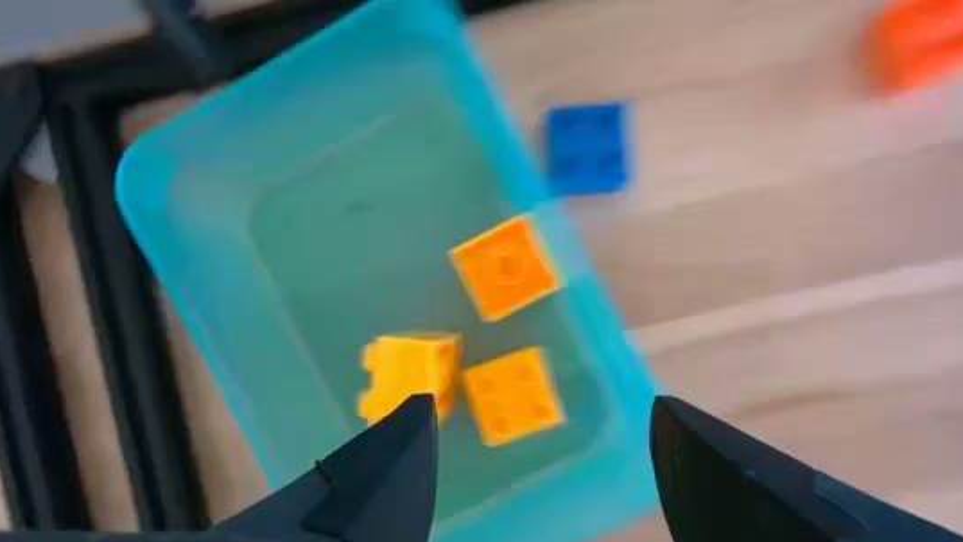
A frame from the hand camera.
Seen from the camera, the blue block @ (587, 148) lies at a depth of 22 centimetres.
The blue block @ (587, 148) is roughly 3 centimetres across.
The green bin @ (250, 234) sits 25 centimetres from the camera.
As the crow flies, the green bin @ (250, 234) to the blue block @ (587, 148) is 15 centimetres.
